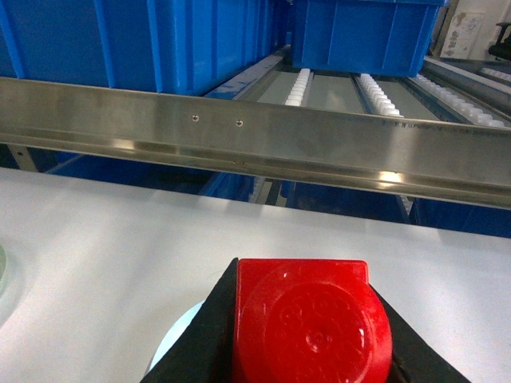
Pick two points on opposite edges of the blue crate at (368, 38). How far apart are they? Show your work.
True size ≈ 32.5 cm
Edges: (293, 38), (429, 38)
Size in the image = 429 - 293 = 136 px
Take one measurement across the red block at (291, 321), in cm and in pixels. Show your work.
True size ≈ 3.2 cm
Edges: (235, 321), (388, 321)
Size in the image = 388 - 235 = 153 px
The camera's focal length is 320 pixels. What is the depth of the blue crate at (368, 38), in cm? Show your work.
Distance = focal length × true size / size in the image = 320 × 32.5 / 136 = 76.5 cm
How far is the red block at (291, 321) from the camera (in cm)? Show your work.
Distance = focal length × true size / size in the image = 320 × 3.2 / 153 = 6.7 cm
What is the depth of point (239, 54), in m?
0.629
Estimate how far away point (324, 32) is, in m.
0.769
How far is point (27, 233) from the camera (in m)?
0.446
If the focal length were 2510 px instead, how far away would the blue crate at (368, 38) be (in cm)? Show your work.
Distance = focal length × true size / size in the image = 2510 × 32.5 / 136 = 599.8 cm
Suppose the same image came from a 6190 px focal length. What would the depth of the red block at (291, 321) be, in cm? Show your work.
Distance = focal length × true size / size in the image = 6190 × 3.2 / 153 = 129.5 cm
